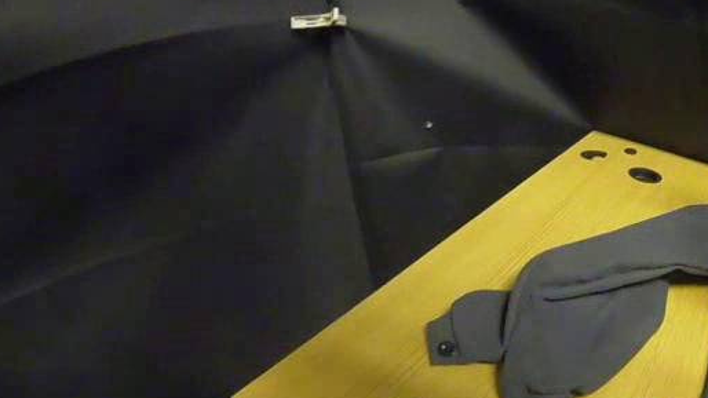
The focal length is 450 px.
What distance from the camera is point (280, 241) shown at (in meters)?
0.75

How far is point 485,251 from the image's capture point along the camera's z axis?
0.44m

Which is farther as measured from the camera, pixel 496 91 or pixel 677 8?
pixel 496 91

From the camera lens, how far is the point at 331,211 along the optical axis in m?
0.78

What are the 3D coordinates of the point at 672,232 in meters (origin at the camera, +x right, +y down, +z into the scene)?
(0.360, 0.042, 0.406)

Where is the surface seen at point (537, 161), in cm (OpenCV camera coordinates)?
(34.5, -8.4, 78.3)

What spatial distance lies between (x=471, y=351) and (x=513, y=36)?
633 mm

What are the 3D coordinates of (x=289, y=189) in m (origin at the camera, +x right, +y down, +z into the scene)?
(-0.109, -0.018, 0.738)

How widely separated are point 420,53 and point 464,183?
0.964 ft

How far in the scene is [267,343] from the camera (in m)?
0.78

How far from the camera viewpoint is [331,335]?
0.37 metres

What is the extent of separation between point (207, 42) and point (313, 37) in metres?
0.18

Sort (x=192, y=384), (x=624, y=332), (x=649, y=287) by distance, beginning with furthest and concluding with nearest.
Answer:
(x=192, y=384) → (x=649, y=287) → (x=624, y=332)

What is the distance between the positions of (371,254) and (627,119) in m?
0.55

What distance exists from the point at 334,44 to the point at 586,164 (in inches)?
18.54

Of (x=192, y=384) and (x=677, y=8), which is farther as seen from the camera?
(x=192, y=384)

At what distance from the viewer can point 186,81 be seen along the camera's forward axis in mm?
586

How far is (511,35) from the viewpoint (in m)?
0.70

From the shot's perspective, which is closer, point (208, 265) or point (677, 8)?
point (677, 8)

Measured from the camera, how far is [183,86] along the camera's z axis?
23.09 inches

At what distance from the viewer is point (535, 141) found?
2.520 ft

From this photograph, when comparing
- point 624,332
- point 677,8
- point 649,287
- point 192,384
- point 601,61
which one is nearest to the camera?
point 624,332

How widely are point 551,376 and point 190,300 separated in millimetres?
586
